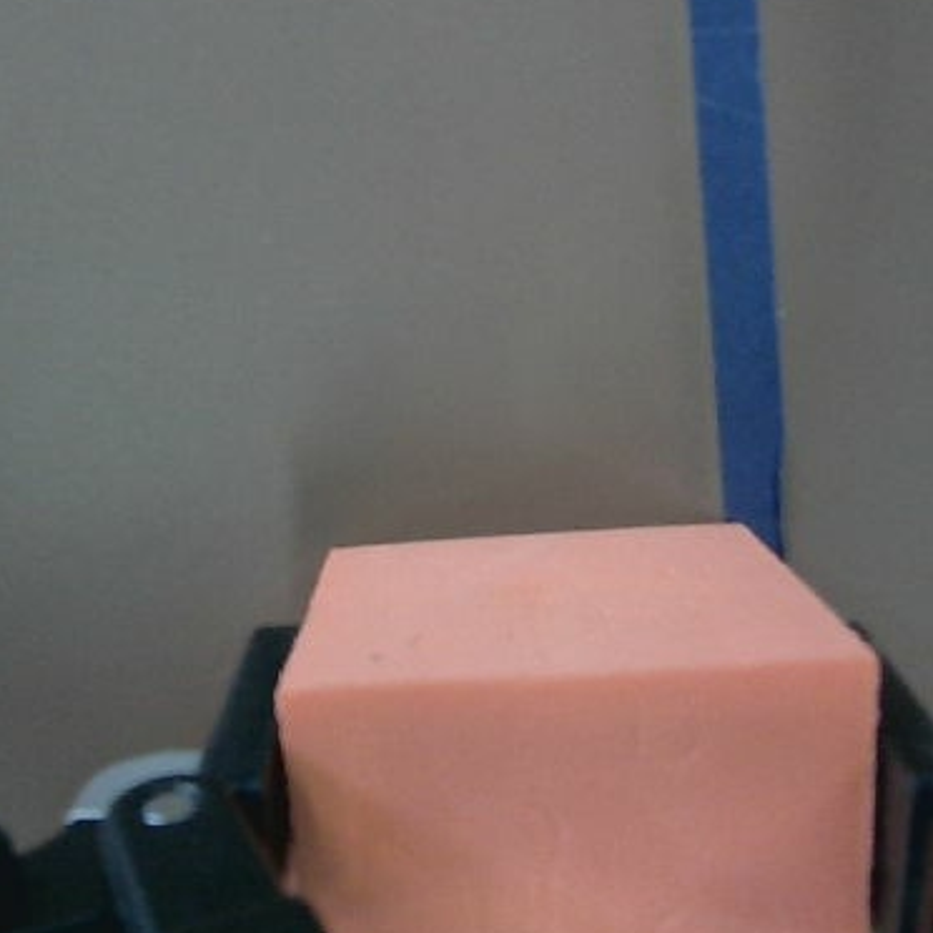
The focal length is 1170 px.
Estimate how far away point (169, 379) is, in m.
0.173
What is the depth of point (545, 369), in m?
0.173
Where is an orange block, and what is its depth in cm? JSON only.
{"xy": [580, 753], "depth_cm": 12.1}
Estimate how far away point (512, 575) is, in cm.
15.3
